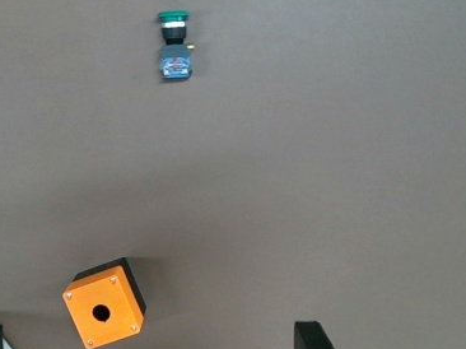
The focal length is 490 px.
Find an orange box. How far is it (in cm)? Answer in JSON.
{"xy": [105, 302], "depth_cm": 59.3}
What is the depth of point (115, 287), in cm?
59.1
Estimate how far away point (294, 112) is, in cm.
60.5
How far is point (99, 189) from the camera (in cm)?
63.6
